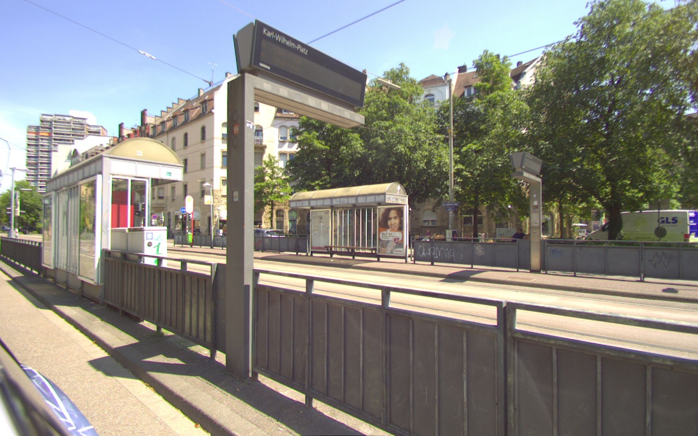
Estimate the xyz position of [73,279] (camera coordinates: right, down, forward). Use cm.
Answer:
(-559, 127, 751)

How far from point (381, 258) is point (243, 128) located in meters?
11.4

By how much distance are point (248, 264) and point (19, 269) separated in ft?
24.9

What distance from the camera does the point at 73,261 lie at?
24.8ft

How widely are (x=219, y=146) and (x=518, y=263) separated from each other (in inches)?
1585

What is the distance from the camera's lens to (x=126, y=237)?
18.5 ft

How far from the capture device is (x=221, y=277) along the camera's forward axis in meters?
10.8

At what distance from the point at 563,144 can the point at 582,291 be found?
443 inches

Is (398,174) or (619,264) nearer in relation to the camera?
(619,264)

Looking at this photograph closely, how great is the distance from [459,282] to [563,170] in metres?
10.6

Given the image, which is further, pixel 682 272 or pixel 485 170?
pixel 485 170

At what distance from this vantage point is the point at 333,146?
29.2 m

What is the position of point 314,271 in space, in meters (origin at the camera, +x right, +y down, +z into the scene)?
(-1.02, 1.84, 12.59)

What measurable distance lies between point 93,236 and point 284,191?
116ft

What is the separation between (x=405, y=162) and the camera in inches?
955

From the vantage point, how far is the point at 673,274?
8.51 m

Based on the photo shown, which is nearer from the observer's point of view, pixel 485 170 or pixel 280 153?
pixel 485 170

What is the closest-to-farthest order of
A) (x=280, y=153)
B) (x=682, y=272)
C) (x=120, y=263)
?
(x=120, y=263), (x=682, y=272), (x=280, y=153)

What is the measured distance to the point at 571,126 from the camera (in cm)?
1908

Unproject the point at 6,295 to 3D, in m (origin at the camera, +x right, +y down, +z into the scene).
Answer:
(-7.43, 1.68, 7.99)

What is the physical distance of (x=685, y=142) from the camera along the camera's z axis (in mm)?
14346

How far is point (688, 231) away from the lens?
19468 mm

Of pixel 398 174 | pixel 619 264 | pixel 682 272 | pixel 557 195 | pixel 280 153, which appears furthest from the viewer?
pixel 280 153
